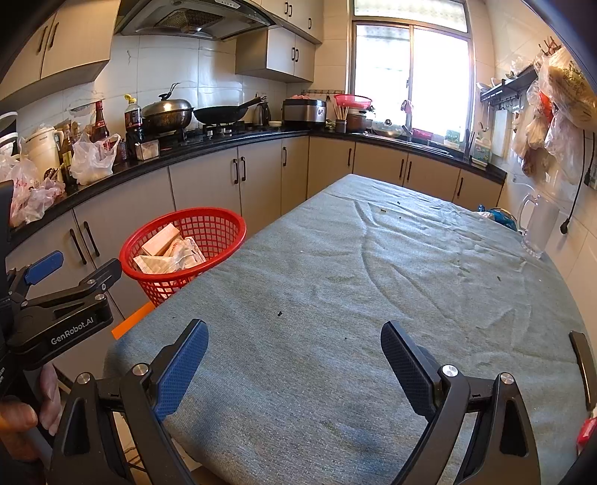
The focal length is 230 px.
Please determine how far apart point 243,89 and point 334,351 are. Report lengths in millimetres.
1957

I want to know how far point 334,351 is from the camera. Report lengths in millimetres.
180

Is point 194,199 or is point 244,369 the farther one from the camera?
point 194,199

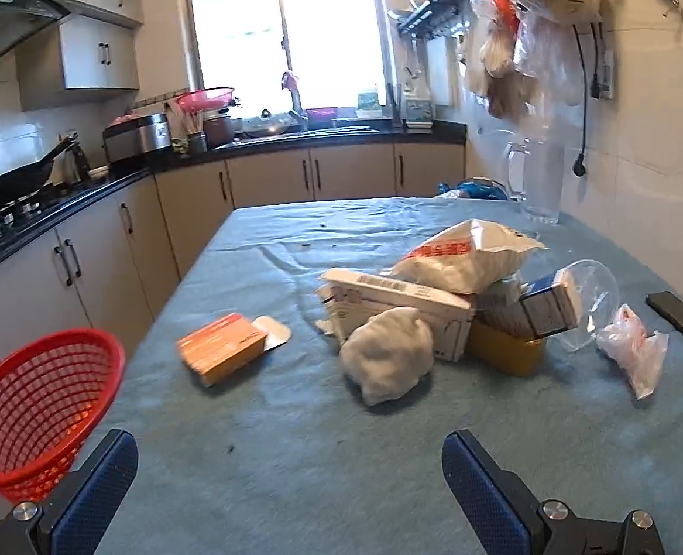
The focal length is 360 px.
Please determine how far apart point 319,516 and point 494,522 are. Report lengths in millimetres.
110

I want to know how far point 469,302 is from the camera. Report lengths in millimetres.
242

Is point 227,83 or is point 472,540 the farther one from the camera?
point 227,83

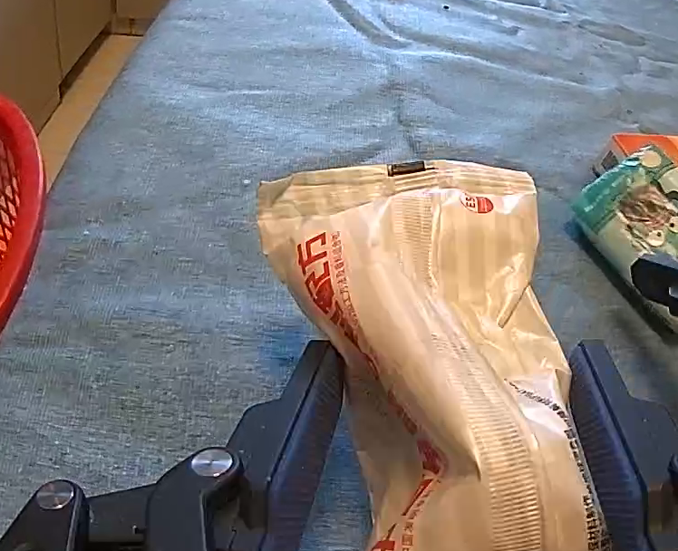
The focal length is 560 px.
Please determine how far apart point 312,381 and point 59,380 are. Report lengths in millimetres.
94

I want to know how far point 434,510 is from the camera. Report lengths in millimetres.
89

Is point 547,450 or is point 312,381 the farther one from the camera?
point 312,381

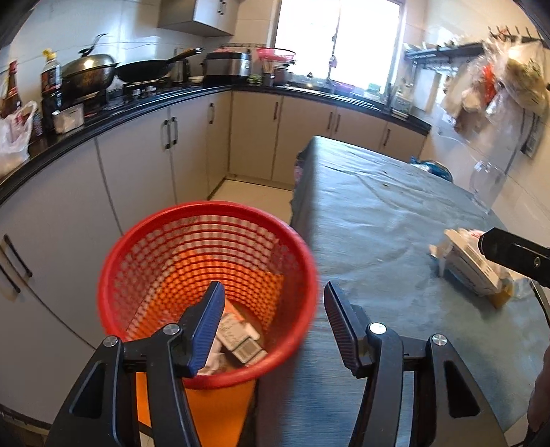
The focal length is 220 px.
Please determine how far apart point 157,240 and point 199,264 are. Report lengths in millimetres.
79

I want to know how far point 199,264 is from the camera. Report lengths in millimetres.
296

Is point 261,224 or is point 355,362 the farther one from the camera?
point 261,224

